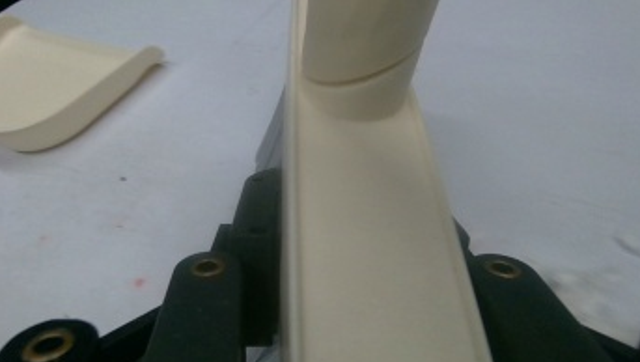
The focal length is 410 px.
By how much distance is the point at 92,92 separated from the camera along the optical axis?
0.22 meters

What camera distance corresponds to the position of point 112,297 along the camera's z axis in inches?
5.99

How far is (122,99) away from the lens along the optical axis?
0.24m

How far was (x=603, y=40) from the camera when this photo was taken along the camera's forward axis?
0.22 metres

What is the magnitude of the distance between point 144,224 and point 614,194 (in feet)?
0.62

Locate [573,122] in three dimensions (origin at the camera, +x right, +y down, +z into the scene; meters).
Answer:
(0.111, -0.026, 0.184)

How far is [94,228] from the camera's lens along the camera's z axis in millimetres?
176

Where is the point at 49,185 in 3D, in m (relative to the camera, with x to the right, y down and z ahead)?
(-0.138, 0.002, 0.199)

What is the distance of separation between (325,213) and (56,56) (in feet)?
0.98

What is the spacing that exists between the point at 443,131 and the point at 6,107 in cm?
26.9

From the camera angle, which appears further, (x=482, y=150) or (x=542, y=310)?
(x=482, y=150)

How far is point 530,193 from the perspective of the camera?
6.39 inches

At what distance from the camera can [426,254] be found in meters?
0.07

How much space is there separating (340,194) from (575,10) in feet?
0.77

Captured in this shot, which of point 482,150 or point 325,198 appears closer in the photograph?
point 325,198

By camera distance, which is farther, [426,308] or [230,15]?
[230,15]

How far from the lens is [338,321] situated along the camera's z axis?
0.07m

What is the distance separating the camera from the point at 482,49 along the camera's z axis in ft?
0.75

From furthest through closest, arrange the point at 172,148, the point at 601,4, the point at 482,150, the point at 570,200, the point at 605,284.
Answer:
the point at 601,4
the point at 172,148
the point at 482,150
the point at 570,200
the point at 605,284

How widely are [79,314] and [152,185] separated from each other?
65 millimetres

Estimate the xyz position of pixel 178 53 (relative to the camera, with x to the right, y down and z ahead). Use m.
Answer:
(-0.095, -0.086, 0.268)

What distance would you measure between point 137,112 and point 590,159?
0.740 ft

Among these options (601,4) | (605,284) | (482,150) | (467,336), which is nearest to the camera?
(467,336)
